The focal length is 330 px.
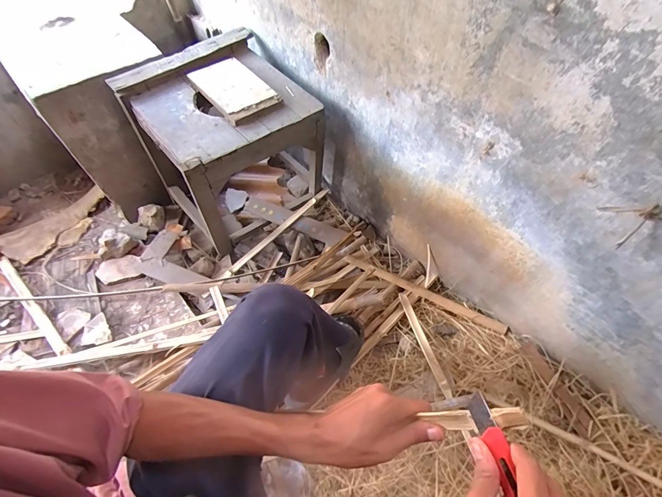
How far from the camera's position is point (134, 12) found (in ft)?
3.916

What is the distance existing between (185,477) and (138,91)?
0.947m

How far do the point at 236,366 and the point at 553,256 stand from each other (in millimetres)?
693

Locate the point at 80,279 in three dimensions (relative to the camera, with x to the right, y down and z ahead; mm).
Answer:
(-796, 99, 1054)

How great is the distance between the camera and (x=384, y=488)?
0.769 metres

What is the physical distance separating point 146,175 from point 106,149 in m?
0.140

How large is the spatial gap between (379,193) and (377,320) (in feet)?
1.326

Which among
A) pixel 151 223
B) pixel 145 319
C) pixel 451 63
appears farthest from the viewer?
pixel 151 223

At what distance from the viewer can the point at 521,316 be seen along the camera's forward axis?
35.76 inches

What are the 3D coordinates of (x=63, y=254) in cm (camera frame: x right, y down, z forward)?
(-90.2, 2.2, 111.8)

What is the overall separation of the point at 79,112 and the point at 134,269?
47.0cm

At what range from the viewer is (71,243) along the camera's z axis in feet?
3.761

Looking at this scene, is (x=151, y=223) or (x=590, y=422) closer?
(x=590, y=422)

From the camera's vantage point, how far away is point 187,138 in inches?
33.05

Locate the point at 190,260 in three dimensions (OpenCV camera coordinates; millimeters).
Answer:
(-474, 39, 1118)

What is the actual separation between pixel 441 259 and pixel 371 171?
351mm

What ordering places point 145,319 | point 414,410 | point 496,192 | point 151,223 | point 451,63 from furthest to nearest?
point 151,223
point 145,319
point 496,192
point 451,63
point 414,410

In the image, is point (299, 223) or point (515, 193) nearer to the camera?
point (515, 193)

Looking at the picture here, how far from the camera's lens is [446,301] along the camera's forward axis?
1034 mm

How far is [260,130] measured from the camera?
86.6 cm

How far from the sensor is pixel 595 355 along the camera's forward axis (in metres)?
0.790

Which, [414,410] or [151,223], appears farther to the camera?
[151,223]

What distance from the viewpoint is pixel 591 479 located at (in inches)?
29.55
